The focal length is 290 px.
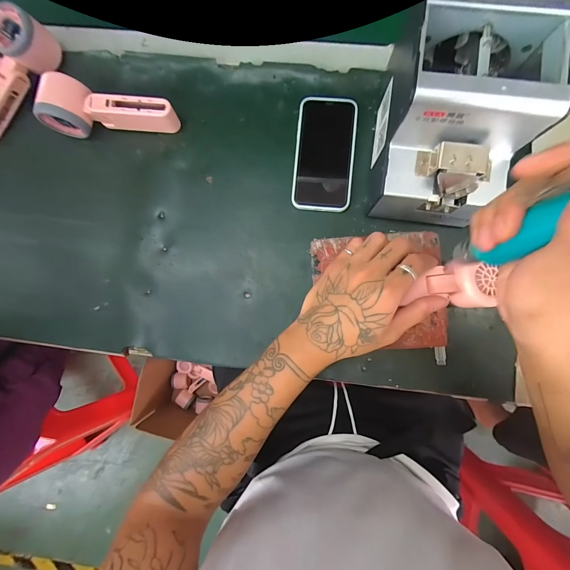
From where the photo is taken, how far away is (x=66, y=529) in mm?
1140

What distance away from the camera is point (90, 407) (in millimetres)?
859

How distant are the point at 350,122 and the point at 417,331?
27.6 centimetres

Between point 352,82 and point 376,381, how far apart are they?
389 millimetres

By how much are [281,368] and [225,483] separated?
0.133 meters

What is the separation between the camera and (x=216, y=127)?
1.306 ft

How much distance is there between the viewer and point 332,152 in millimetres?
386

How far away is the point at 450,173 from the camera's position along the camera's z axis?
281 millimetres

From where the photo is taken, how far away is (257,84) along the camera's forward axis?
39.3cm

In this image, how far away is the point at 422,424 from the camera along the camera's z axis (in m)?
0.484

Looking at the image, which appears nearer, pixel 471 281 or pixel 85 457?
pixel 471 281

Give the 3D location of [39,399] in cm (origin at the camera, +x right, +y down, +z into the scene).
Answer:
(-52.5, 24.5, 63.0)

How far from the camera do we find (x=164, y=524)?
0.275 m

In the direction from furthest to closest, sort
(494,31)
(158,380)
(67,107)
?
(158,380)
(67,107)
(494,31)

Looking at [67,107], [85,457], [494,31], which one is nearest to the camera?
[494,31]

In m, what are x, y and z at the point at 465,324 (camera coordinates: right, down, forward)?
(0.228, 0.050, 0.372)

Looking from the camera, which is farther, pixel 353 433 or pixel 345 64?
pixel 353 433

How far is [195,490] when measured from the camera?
290 mm

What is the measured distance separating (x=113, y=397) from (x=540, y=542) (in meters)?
1.227

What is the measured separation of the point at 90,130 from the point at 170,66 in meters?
0.138

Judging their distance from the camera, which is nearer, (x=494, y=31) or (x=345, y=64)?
(x=494, y=31)

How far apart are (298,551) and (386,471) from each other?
0.648 ft

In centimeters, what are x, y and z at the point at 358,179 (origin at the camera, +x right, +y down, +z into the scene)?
(9.6, -13.8, 38.6)
